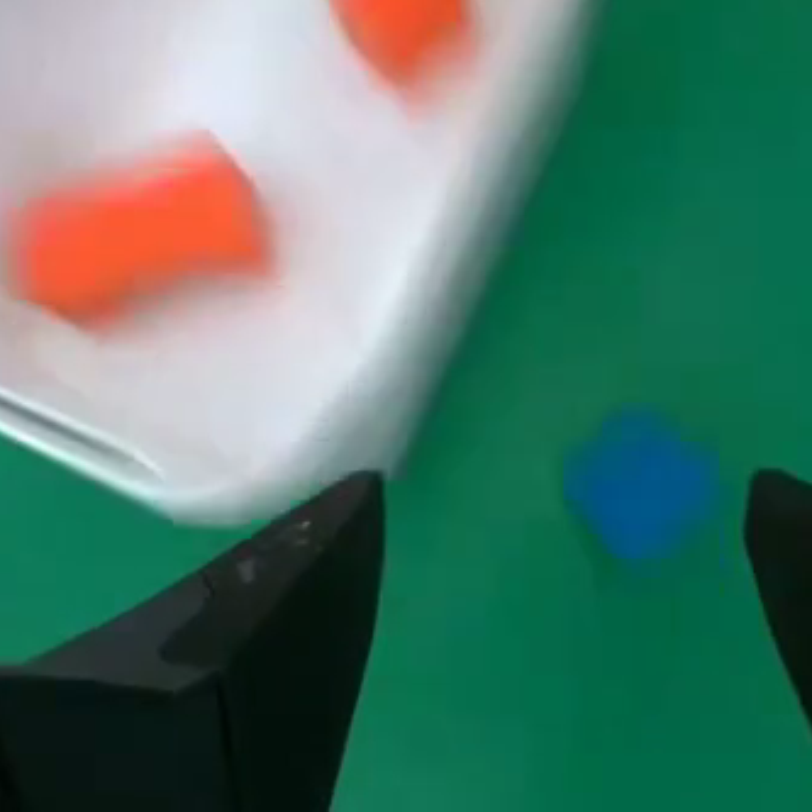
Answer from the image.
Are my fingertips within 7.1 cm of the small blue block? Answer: no
